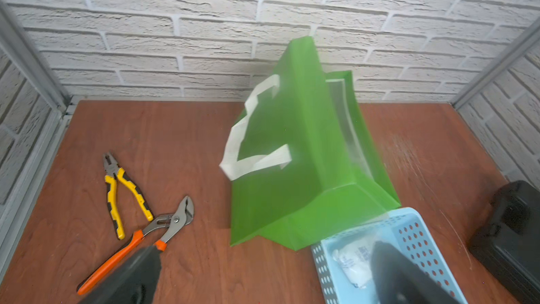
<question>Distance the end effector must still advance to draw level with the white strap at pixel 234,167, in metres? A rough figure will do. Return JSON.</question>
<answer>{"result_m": 0.19}</answer>
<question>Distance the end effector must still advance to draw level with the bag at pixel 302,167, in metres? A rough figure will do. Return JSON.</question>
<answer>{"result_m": 0.15}</answer>
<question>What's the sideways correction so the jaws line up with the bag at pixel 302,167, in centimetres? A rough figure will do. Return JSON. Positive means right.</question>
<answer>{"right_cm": 4}</answer>
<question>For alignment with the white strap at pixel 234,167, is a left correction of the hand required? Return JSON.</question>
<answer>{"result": true}</answer>
